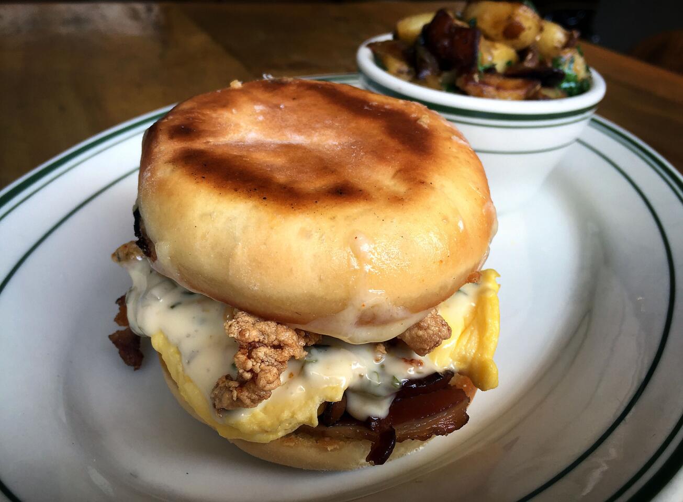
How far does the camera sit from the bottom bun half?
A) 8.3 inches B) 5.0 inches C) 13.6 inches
A)
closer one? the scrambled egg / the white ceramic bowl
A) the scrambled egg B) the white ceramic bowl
A)
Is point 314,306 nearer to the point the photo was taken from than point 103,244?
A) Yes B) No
A)
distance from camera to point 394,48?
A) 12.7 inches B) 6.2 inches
A)
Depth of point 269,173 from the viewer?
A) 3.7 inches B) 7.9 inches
B)
